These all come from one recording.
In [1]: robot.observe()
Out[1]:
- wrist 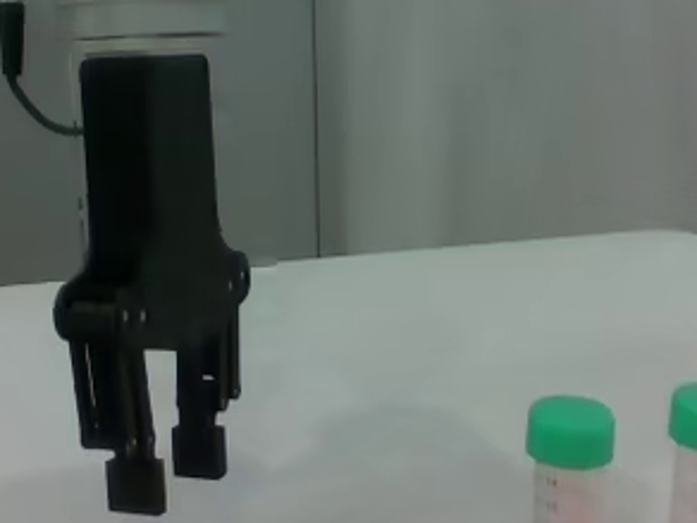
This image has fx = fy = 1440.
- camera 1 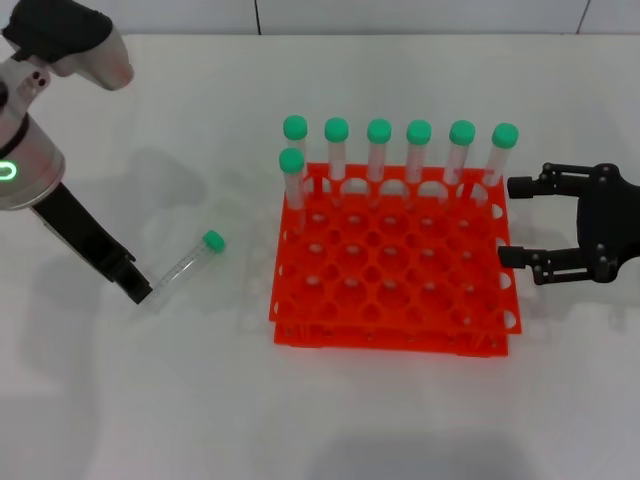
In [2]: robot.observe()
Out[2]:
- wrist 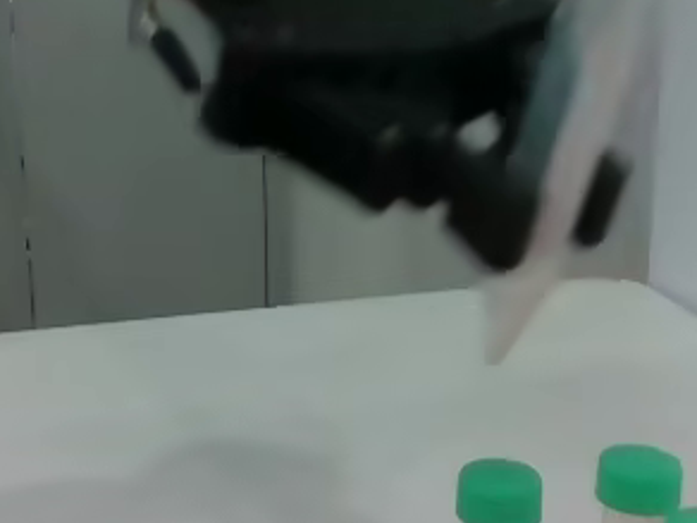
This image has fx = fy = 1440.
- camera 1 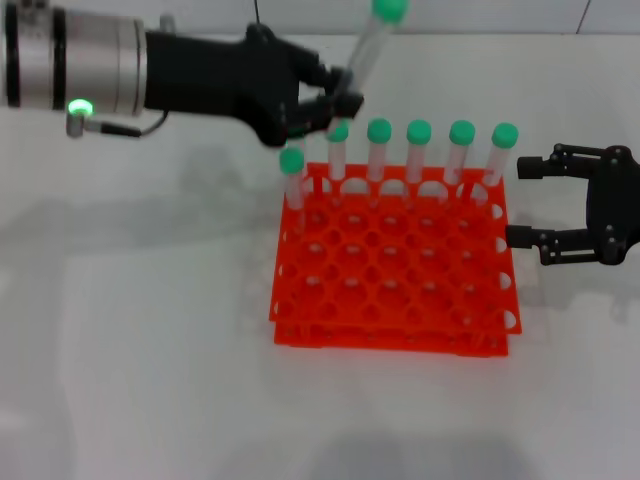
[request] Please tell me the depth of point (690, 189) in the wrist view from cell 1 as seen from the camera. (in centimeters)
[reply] 96.0 centimeters.
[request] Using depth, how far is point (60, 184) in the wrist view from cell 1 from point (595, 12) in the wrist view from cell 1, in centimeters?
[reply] 88.2 centimeters.
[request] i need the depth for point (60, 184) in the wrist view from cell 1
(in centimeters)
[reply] 176.1 centimeters.
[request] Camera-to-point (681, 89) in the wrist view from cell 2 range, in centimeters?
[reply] 88.9 centimeters.
